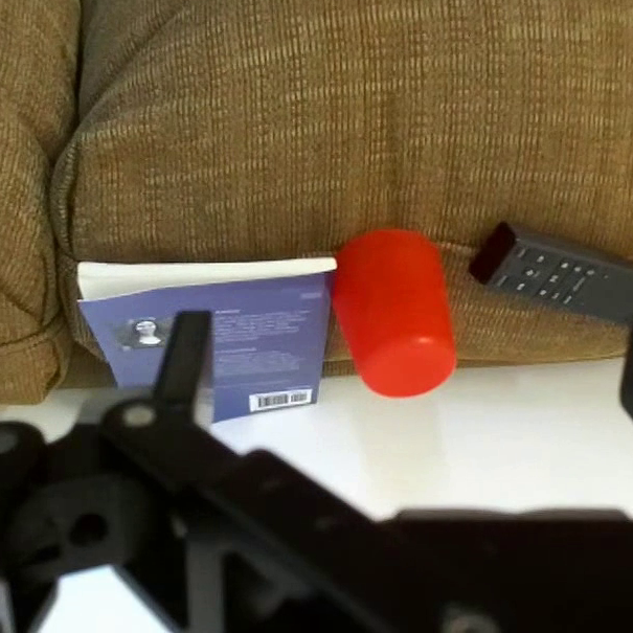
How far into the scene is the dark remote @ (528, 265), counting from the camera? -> 47.9 cm
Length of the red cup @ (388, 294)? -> 10.3 cm
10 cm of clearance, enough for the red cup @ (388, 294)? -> Yep
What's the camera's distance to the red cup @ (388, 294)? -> 45.6 cm
